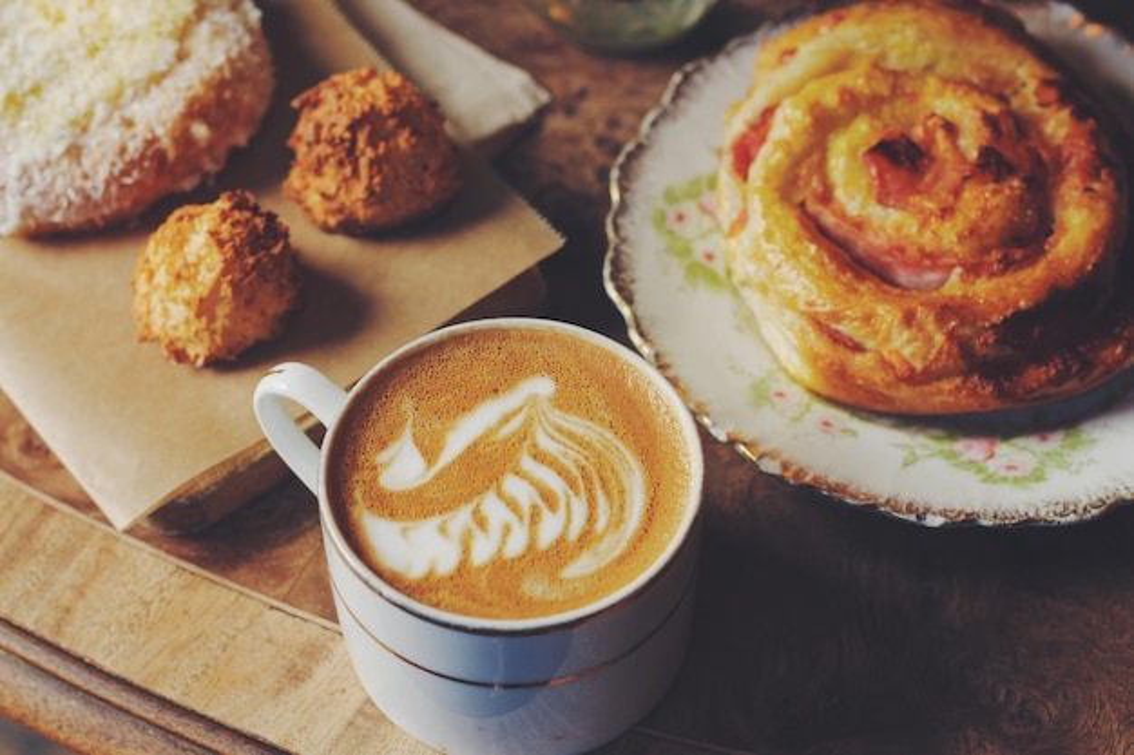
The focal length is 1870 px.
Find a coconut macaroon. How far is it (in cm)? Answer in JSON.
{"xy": [214, 281], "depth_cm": 44.6}
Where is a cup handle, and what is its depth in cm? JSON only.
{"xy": [285, 424], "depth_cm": 39.9}
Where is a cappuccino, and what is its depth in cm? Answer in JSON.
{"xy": [509, 473], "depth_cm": 38.1}
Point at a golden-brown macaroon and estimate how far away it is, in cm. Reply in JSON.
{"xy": [370, 152], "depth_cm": 47.1}
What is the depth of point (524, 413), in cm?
39.0
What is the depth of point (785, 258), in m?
0.434
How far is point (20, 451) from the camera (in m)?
0.461
